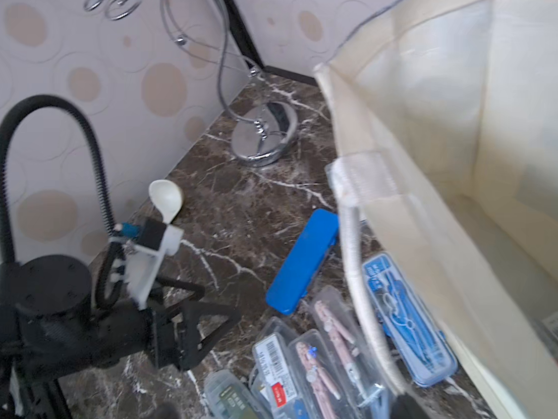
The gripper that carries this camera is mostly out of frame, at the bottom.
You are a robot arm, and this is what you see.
Teleop here — fingers closer to the blue case at (317, 238) or the blue-lidded case at (425, 352)?
The blue-lidded case

